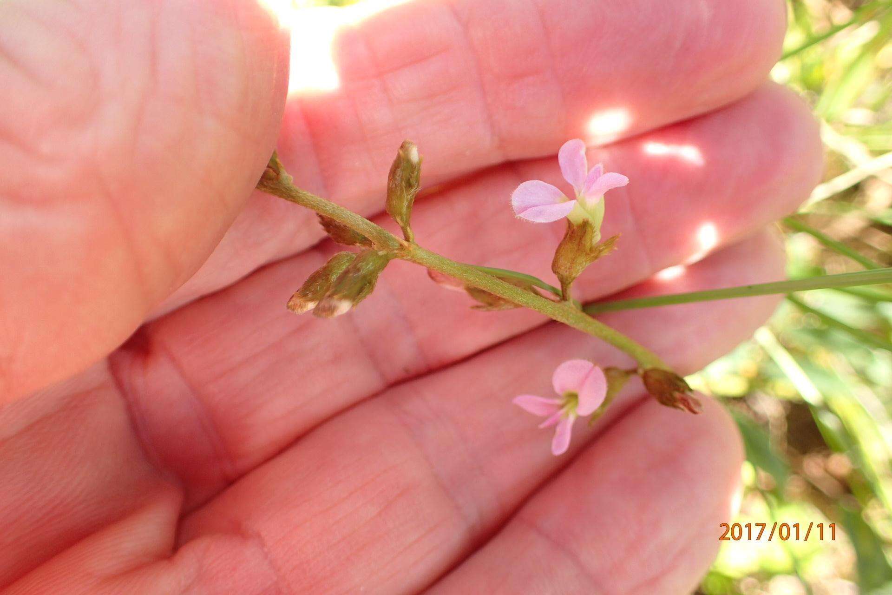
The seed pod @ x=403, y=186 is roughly 0.3 centimeters across.
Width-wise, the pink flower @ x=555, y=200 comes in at 1.2 centimeters.
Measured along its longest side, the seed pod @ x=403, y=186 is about 1.0 centimeters.
